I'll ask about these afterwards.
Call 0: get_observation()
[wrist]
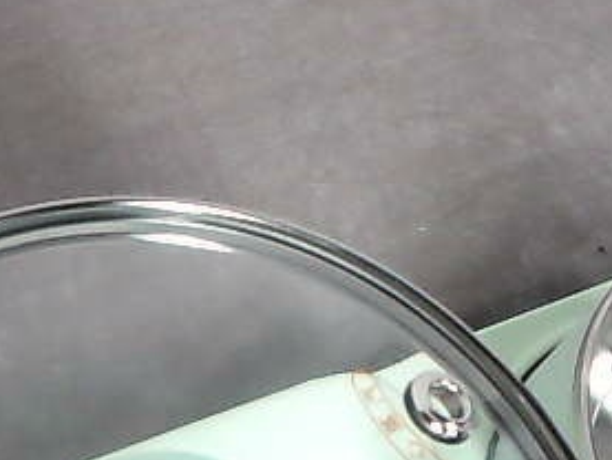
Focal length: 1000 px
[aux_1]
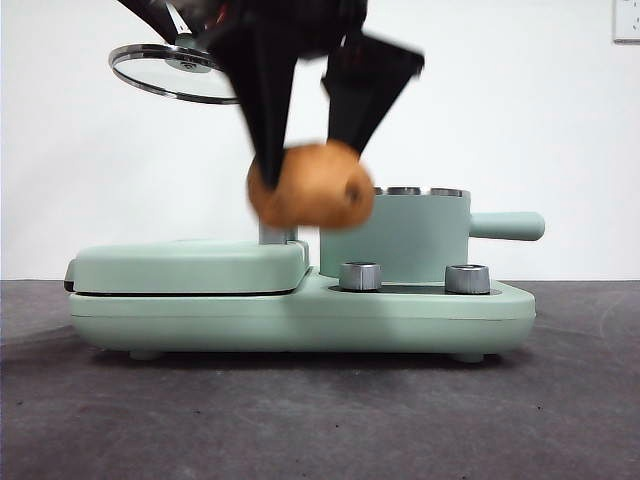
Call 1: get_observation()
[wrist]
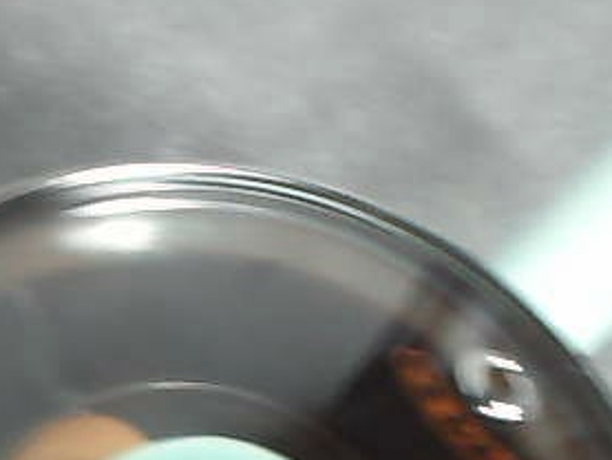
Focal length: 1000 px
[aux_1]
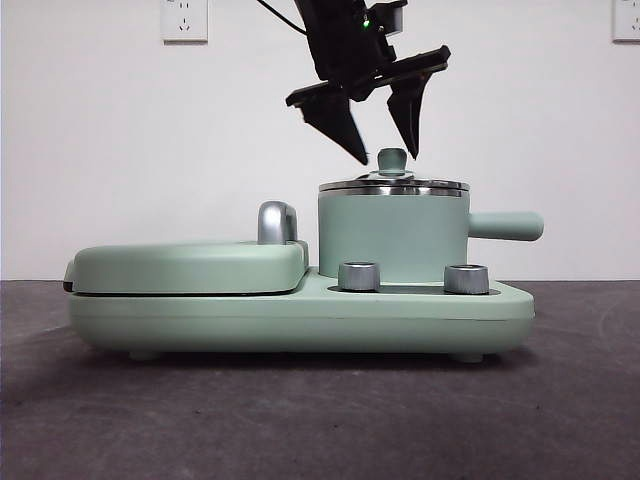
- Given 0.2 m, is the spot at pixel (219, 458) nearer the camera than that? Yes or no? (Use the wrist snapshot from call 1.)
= Yes.
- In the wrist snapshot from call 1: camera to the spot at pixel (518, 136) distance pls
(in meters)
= 0.372
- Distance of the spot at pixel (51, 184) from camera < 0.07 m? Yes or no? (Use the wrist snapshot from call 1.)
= No.
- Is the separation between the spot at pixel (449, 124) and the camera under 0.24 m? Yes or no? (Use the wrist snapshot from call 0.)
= No.
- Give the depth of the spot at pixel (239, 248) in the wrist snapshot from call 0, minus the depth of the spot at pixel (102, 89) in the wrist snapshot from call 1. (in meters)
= -0.161
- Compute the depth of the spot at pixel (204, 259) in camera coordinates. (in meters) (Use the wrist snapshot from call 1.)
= 0.196
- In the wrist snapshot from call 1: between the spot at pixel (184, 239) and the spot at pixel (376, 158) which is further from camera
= spot at pixel (376, 158)
